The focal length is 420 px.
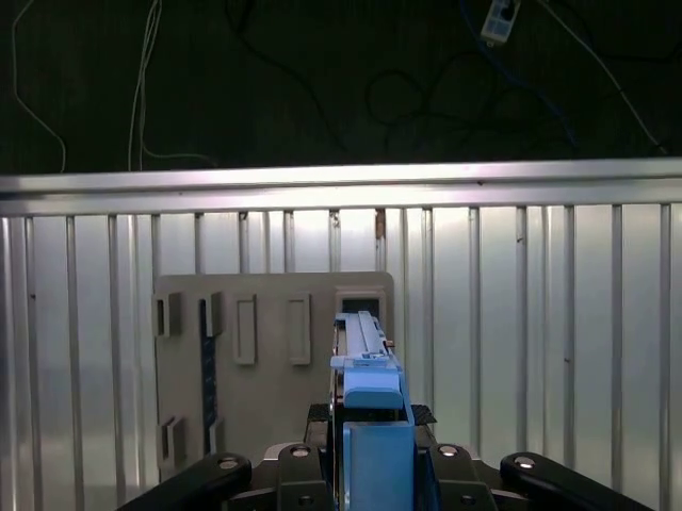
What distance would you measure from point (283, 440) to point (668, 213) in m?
0.382

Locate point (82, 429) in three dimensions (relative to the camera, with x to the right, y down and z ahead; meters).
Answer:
(-0.235, 0.154, 0.382)

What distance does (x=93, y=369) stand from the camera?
38.1 cm

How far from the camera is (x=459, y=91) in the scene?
46.24 inches

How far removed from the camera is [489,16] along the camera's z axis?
45.52 inches

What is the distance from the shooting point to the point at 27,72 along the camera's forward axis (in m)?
1.259

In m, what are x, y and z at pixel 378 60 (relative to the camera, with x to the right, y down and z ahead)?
(0.112, -0.569, 1.185)

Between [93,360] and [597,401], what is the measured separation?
44.8 centimetres

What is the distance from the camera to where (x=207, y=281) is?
0.367 metres

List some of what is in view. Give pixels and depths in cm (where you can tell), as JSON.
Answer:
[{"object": "slatted metal table", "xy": [534, 318], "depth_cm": 36.2}, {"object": "grey fixture tray", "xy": [266, 374], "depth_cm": 36.3}, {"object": "disk", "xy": [364, 351]}]

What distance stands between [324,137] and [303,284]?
91.5 cm

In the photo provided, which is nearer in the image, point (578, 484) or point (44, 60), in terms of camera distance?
point (578, 484)

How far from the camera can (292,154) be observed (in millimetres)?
1203

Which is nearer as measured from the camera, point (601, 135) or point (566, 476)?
point (566, 476)

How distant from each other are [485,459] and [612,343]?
0.148 m

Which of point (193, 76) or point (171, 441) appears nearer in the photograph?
point (171, 441)

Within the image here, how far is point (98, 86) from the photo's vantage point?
1.242 m

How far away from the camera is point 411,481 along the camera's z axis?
12.2 cm
